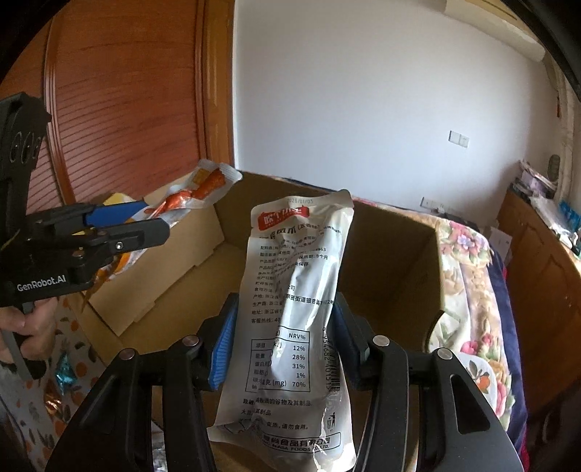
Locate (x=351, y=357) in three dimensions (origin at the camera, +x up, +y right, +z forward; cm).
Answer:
(-4.4, 2.5, 7.4)

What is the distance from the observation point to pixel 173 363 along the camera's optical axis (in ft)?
0.202

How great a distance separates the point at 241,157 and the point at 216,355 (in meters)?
2.248

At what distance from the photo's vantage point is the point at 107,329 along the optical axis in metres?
0.177

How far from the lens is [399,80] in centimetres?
114.4

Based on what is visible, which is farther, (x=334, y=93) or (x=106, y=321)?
(x=334, y=93)

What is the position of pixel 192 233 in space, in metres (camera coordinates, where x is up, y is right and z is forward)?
(0.010, -0.128, 0.290)

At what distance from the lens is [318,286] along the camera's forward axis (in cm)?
10.2

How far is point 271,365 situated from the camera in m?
0.079

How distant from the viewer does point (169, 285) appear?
267 mm

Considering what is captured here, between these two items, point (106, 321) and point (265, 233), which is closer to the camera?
point (265, 233)

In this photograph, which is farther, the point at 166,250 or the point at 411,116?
the point at 411,116

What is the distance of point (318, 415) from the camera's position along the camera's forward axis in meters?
0.066

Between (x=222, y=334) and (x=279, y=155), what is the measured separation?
2.016 m

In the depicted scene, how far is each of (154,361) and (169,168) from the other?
96.8 cm

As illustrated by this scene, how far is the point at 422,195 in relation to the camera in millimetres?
1546

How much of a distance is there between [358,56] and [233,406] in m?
1.879

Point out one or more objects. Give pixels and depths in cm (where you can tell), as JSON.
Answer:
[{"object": "small blue wrapped candy", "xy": [65, 369]}, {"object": "floral bedspread", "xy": [468, 276], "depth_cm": 63.3}, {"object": "silver snack pouch", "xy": [298, 298], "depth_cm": 9.7}]
